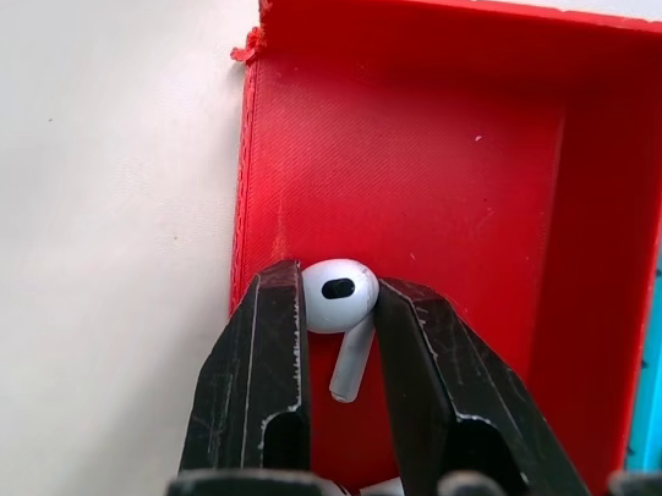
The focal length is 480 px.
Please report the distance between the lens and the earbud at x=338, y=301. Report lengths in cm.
9.5 centimeters.
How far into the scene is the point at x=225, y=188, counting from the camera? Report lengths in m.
0.117 meters.
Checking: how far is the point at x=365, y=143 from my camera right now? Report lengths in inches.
4.4 inches.
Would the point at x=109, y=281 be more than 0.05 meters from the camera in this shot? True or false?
True.
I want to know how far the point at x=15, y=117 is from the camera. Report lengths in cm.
11.3 centimeters.
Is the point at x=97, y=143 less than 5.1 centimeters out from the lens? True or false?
False.
